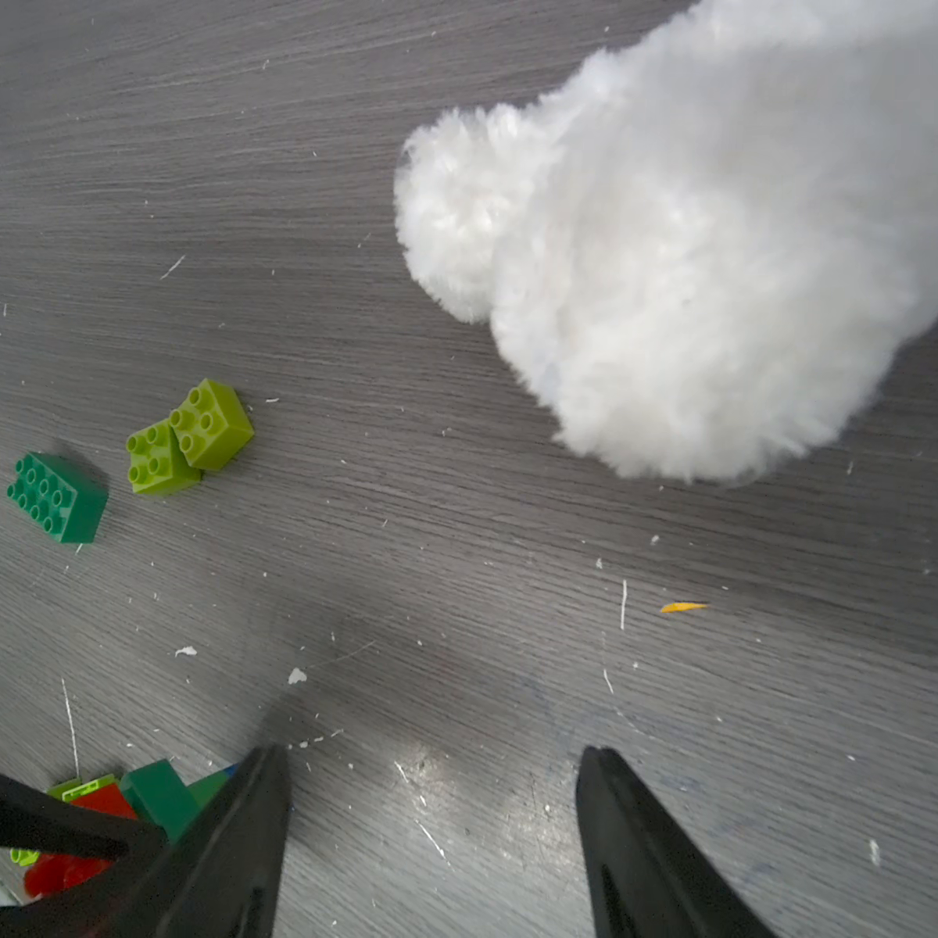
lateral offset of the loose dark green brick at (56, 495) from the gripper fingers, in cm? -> 23.6 cm to the left
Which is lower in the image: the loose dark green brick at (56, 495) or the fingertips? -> the fingertips
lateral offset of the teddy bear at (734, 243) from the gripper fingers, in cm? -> 3.5 cm to the right
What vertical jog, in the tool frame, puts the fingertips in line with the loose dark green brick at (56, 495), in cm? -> 6.6 cm down
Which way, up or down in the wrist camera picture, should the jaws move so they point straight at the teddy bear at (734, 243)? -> up
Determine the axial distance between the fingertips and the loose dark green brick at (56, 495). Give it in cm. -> 21.5 cm
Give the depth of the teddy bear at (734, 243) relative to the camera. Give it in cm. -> 6.4 cm
